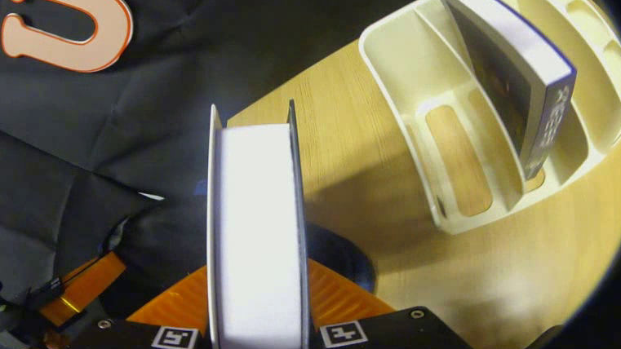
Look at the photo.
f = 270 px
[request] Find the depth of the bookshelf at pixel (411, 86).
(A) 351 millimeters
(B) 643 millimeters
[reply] A
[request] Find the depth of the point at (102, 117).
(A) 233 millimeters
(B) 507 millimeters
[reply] B
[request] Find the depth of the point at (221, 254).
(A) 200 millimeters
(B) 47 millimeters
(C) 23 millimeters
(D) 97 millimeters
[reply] D
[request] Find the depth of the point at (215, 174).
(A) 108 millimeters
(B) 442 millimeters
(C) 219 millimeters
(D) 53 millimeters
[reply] A
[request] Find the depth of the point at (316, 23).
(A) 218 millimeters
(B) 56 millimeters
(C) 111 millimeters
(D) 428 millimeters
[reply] D
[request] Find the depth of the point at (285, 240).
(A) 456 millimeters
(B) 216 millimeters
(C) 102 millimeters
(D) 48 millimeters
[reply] C
